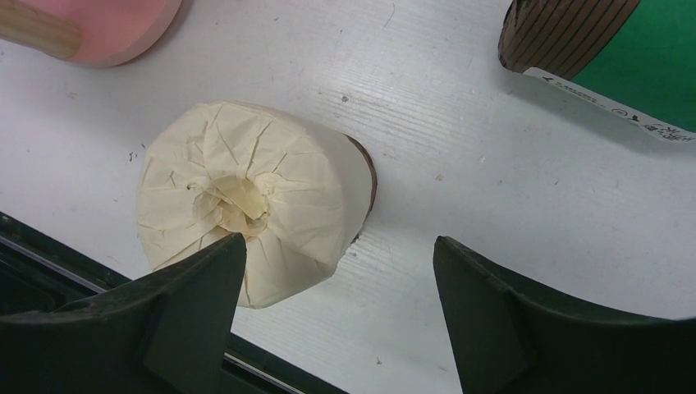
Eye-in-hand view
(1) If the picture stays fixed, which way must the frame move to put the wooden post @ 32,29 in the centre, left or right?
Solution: left
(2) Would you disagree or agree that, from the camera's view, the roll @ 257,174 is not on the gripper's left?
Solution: disagree
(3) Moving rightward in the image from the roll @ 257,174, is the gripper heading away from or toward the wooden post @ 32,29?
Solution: away from
